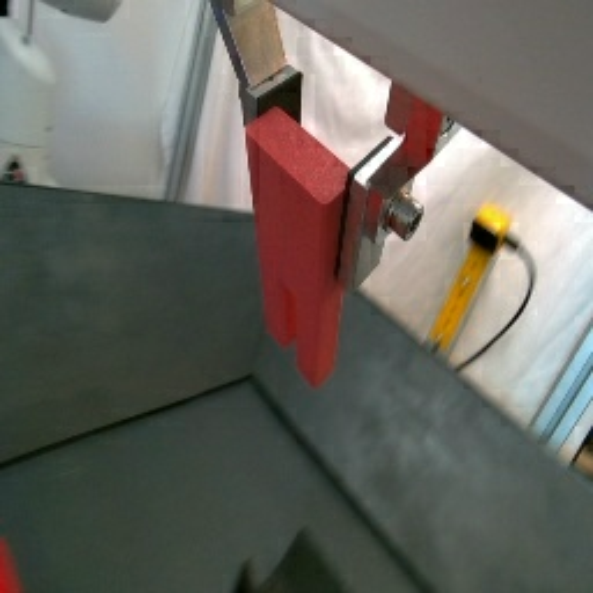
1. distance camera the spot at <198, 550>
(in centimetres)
~36 cm
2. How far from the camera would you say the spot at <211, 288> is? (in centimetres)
~55 cm
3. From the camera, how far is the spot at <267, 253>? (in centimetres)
~15 cm
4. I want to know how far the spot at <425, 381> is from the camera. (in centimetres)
~53 cm
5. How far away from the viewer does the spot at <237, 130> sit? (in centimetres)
~90 cm
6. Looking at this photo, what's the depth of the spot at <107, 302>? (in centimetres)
~43 cm
